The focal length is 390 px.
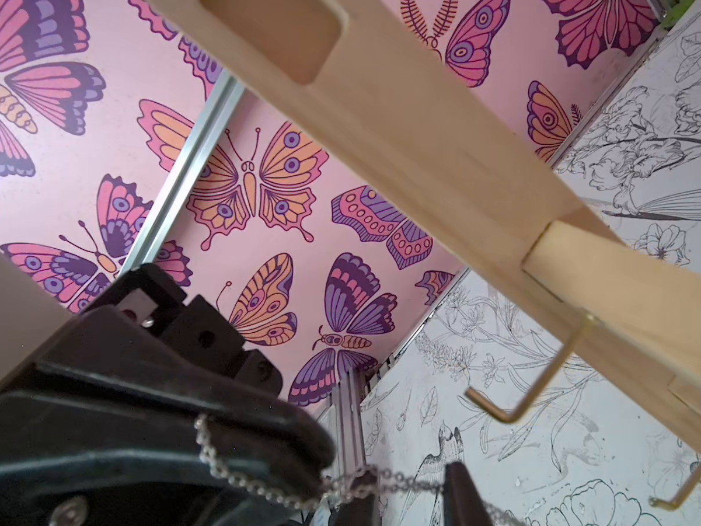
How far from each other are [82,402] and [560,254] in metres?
0.107

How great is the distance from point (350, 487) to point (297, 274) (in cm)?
57.1

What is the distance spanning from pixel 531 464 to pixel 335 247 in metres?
0.394

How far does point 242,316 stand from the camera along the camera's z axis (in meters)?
0.680

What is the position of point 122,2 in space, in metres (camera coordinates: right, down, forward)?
(-0.246, -0.269, 0.478)

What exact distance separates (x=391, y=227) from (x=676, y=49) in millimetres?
416

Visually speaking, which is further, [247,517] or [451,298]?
[451,298]

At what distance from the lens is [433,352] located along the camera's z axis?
0.556 meters

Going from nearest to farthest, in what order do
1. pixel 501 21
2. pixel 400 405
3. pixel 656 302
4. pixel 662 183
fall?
1. pixel 656 302
2. pixel 662 183
3. pixel 501 21
4. pixel 400 405

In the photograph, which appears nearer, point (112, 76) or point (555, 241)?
point (555, 241)

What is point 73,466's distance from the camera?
8.3cm

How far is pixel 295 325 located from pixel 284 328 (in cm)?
1.9

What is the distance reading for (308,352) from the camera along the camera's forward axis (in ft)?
2.384

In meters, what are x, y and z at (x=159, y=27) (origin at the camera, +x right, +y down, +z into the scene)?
(-0.214, -0.252, 0.490)

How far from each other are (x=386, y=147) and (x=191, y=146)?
499 mm

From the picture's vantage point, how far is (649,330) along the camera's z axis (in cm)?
6.4

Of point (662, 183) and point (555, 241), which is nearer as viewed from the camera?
point (555, 241)

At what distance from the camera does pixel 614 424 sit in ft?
0.987

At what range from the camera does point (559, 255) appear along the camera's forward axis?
0.088 metres

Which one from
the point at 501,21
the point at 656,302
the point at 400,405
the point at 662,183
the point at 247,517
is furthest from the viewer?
the point at 400,405

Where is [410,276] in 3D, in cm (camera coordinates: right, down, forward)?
(10.5, 2.1, 66.4)

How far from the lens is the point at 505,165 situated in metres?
0.087

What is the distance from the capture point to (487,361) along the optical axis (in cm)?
45.9
